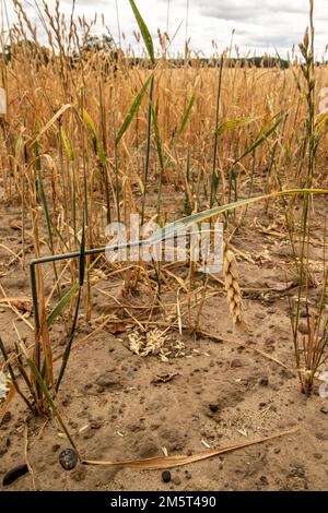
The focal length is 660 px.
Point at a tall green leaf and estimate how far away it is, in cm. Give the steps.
Position in the image: (132, 111)
Edge pixels: (116, 144), (152, 73)
Span in the image = sqrt((152 - 116)^2 + (144 - 73)^2) = 80 px
True span: about 10.3 cm
Depth = focal length * true span / span in the image = 660 * 10.3 / 80 = 85.0 cm
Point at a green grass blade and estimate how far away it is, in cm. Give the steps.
Position in the image: (75, 313)
Edge pixels: (56, 390), (84, 226)
Span in the image = sqrt((84 - 56)^2 + (390 - 226)^2) = 166 px
True span: about 19.5 cm
Depth = focal length * true span / span in the image = 660 * 19.5 / 166 = 77.5 cm
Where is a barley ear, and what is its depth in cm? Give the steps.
Position in the image: (233, 287)
Edge pixels: (226, 245), (238, 326)
Span in the image = sqrt((238 - 226)^2 + (326 - 245)^2) = 82 px
True span: about 8.1 cm
Depth = focal length * true span / span in the image = 660 * 8.1 / 82 = 65.2 cm
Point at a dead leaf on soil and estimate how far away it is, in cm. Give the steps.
Position in the image: (184, 458)
Edge pixels: (83, 463), (297, 430)
Span in the image = sqrt((297 - 83)^2 + (463 - 430)^2) = 217 px
True span: about 24.8 cm
Depth = focal length * true span / span in the image = 660 * 24.8 / 217 = 75.4 cm
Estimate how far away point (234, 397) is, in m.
0.858
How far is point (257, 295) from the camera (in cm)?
111.2
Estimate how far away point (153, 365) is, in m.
0.923
